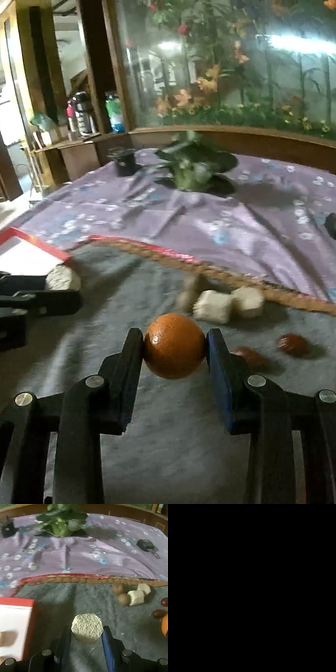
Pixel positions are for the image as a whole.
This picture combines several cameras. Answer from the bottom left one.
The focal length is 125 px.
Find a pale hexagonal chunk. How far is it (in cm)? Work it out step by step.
Position in the image: (86, 631)
Endpoints: (71, 630), (103, 628)
Size in pixels = sqrt((103 - 71)^2 + (630 - 628)^2) = 32 px
Physical size ≈ 2.9 cm
Depth = focal length * physical size / size in pixels = 125 * 2.9 / 32 = 11.3 cm
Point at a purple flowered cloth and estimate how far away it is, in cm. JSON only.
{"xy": [47, 555], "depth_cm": 29.8}
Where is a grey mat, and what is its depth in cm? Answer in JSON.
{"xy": [91, 597], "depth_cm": 22.6}
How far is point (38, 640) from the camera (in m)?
0.171
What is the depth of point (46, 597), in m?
0.217
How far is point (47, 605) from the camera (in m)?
0.209
